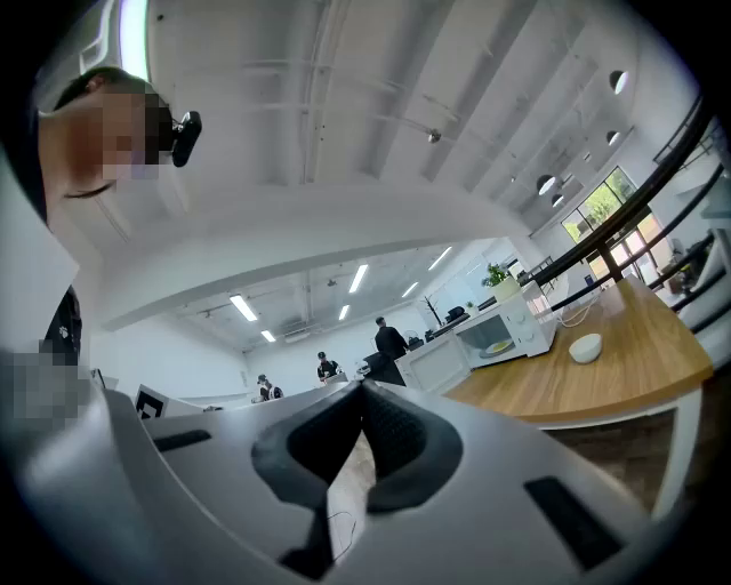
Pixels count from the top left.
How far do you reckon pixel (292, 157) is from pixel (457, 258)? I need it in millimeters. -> Approx. 5268 mm.
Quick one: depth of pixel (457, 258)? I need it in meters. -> Approx. 5.181 m.
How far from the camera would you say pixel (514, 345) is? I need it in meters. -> Approx. 0.601 m.
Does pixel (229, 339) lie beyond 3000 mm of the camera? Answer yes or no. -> Yes.
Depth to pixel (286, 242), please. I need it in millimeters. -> Approx. 1575 mm.
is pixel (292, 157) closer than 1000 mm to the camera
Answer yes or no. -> No.
